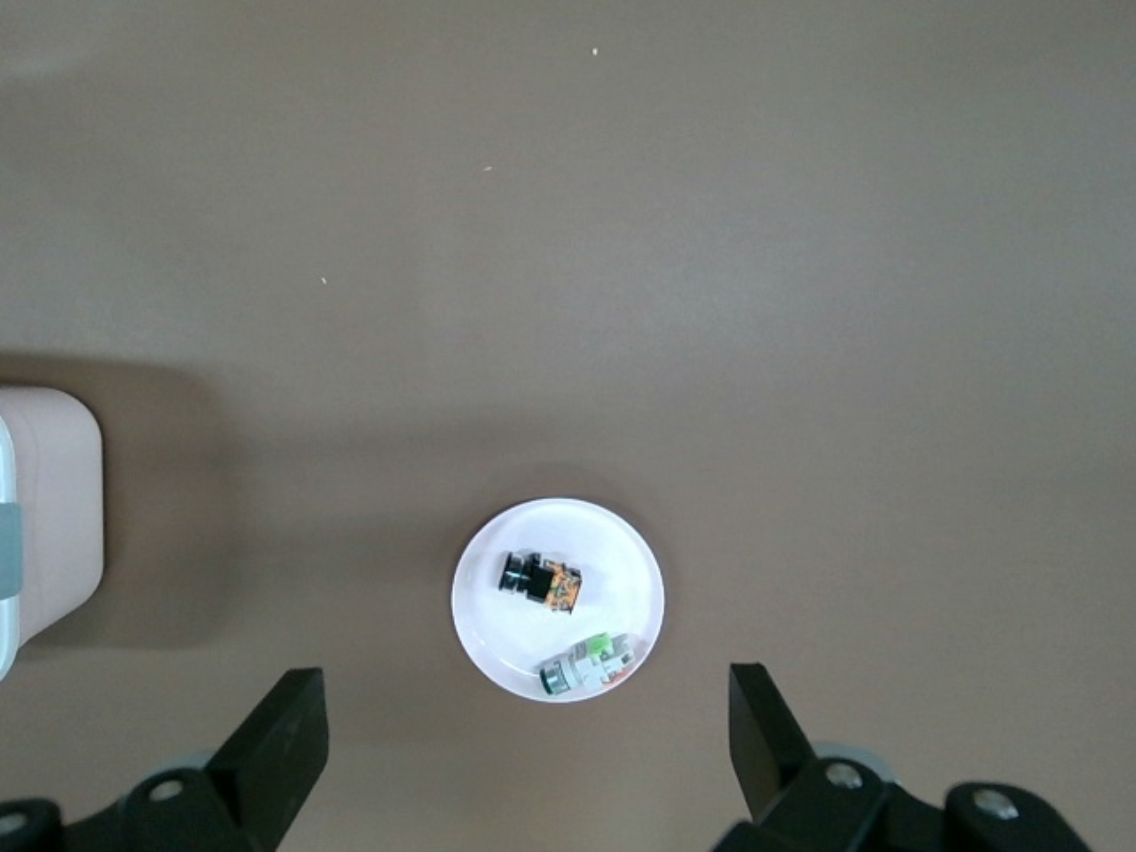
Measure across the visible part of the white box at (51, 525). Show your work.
True size ≈ 18.5 cm
Opposite edges: (51, 389), (51, 623)
Apparent size = 623 - 389 = 234 px
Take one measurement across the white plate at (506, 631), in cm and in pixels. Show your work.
True size ≈ 18.5 cm
Opposite edges: (451, 600), (662, 600)
Apparent size = 662 - 451 = 211 px
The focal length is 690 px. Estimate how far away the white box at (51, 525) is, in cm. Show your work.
Depth = focal length · true size / apparent size = 690 · 18.5 / 234 = 54.6 cm
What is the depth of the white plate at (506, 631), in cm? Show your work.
Depth = focal length · true size / apparent size = 690 · 18.5 / 211 = 60.5 cm
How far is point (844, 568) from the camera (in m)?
0.610
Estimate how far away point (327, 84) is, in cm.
56.1
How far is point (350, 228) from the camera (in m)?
0.574
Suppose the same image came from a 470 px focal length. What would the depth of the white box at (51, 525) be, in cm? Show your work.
Depth = focal length · true size / apparent size = 470 · 18.5 / 234 = 37.2 cm
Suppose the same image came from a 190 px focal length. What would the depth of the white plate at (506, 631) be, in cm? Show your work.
Depth = focal length · true size / apparent size = 190 · 18.5 / 211 = 16.7 cm
